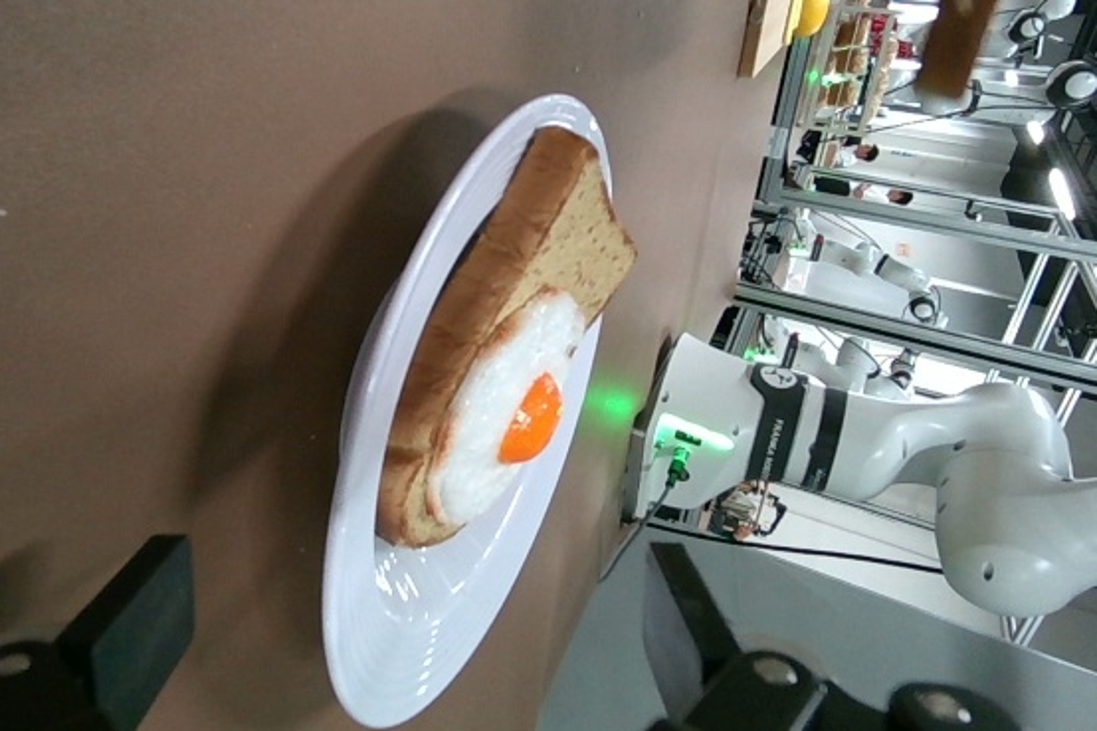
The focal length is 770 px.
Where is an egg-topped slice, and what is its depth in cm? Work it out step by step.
Pixel: (509, 403)
Endpoints: (454, 524), (561, 290)
Size in pixels = √((561 - 454)² + (524 - 290)²) = 257 px
True size ≈ 8.9 cm
Distance = focal length · true size / size in pixels = 770 · 8.9 / 257 = 26.7 cm
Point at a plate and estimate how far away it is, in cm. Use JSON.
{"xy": [408, 613], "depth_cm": 26.0}
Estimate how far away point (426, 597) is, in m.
0.276
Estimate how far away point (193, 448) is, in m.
0.179
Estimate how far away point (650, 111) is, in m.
0.511
